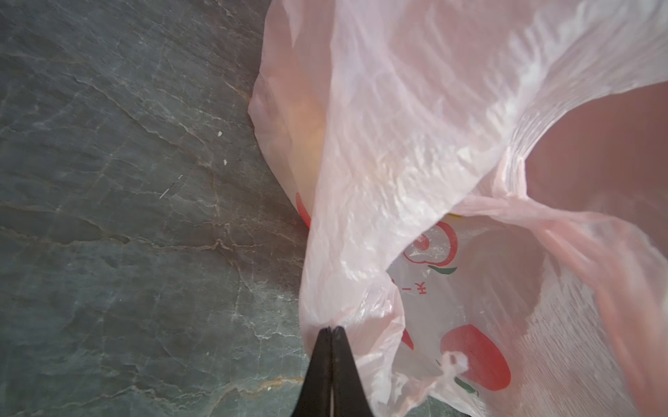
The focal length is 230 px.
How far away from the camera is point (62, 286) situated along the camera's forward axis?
0.128 metres

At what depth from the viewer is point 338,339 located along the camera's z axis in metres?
0.084

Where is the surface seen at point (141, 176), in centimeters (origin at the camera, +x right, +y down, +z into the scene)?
(-13.8, -2.1, 17.1)

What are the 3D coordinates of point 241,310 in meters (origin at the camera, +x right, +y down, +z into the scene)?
(-0.069, 0.074, 0.180)

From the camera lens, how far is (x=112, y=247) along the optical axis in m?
0.146

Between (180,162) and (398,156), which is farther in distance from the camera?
(180,162)

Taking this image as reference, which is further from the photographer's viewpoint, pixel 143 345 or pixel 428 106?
pixel 143 345

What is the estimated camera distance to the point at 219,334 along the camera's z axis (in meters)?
0.165

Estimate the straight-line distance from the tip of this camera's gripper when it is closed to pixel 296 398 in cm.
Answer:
12.6

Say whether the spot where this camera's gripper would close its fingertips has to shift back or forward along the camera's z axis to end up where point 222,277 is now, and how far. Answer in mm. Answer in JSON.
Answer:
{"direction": "forward", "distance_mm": 86}

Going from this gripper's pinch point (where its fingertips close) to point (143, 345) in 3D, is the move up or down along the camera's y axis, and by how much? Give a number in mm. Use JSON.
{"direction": "down", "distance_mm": 26}

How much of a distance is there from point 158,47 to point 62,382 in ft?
0.802

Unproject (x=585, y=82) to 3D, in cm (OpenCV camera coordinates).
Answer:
(7.6, -3.5, 7.0)

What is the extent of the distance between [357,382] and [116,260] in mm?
162

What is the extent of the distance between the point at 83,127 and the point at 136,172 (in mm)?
40

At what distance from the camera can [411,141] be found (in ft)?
0.197

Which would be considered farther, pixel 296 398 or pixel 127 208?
pixel 296 398

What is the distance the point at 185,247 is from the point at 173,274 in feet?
0.062

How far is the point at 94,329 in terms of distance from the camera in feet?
0.424

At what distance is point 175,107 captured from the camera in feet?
0.677

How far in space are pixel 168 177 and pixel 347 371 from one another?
185 millimetres

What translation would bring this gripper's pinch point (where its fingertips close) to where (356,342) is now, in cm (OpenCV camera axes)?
(1.1, 0.3, 0.5)

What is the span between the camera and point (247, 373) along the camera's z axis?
167 millimetres

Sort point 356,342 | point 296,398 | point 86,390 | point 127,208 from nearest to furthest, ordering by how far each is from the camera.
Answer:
point 356,342 → point 86,390 → point 127,208 → point 296,398

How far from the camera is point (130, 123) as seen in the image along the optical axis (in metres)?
0.179

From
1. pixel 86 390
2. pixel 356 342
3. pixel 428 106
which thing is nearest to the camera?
pixel 428 106

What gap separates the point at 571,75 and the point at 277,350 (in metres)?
0.215
